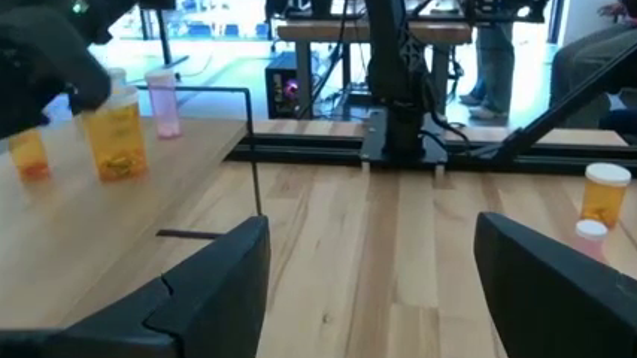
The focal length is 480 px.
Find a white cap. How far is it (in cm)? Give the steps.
Location: (609, 175)
Edges: (587, 174), (630, 174)
Span in the image = 630 − 587 = 43 px
Actual span ≈ 4.8 cm
Depth = focal length × actual span ÷ span in the image = 480 × 4.8 ÷ 43 = 53.6 cm
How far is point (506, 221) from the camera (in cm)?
10.0
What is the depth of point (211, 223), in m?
0.60
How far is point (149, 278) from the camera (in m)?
0.51
